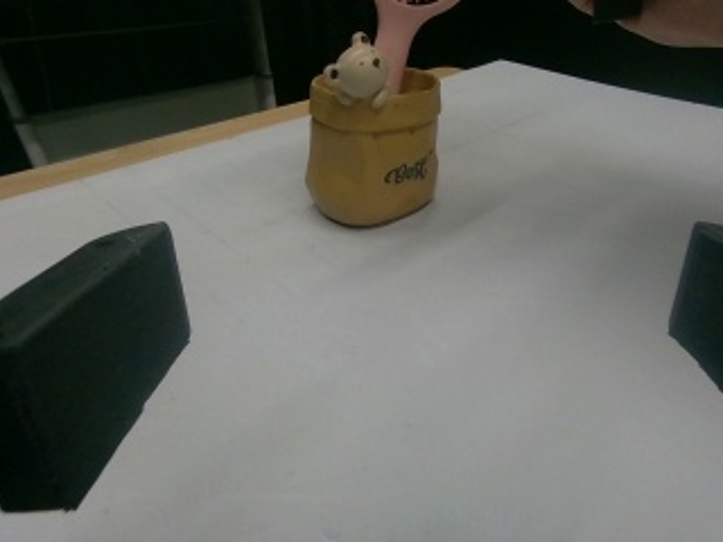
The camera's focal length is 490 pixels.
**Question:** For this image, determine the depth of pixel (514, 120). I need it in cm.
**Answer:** roughly 46.0 centimeters

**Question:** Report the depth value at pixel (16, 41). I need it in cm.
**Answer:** roughly 139.0 centimeters

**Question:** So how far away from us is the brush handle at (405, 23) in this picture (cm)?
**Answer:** roughly 28.2 centimeters

